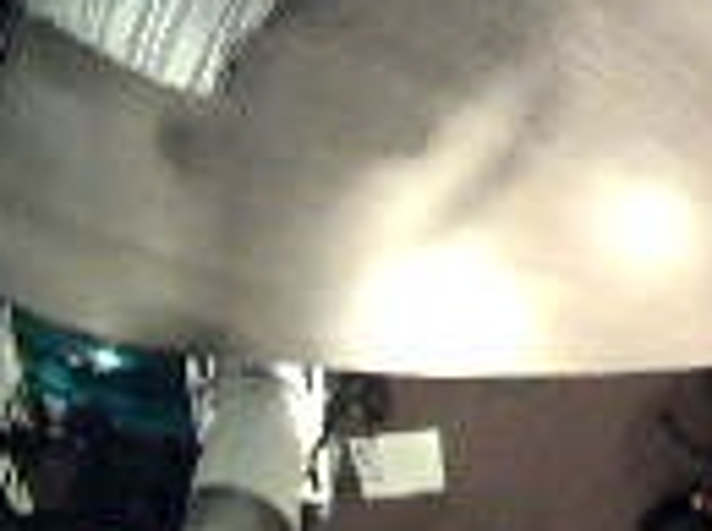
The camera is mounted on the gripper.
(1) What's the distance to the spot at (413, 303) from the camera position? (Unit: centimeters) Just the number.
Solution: 29
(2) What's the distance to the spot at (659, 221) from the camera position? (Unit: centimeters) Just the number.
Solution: 24
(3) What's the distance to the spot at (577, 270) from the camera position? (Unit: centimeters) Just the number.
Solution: 26
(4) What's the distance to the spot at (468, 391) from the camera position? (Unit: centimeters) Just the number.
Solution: 126
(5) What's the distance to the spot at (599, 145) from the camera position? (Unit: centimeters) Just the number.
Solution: 23
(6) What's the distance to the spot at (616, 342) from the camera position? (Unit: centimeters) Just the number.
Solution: 28
